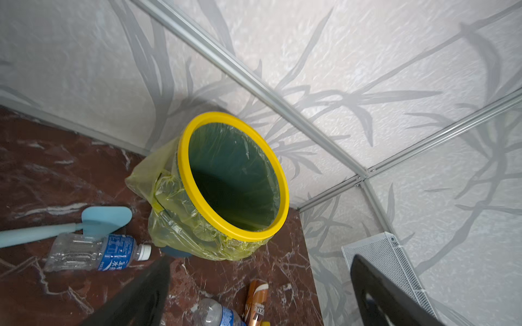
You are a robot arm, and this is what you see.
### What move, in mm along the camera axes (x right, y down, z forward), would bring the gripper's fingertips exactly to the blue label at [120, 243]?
-288, 107, 285

